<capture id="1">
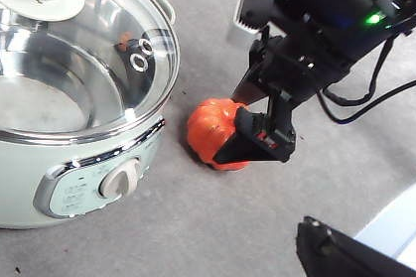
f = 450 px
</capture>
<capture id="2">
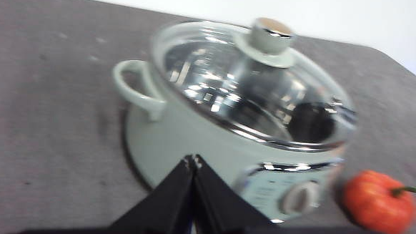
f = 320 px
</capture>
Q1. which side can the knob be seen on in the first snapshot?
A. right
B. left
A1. B

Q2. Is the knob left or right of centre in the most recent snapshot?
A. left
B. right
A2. B

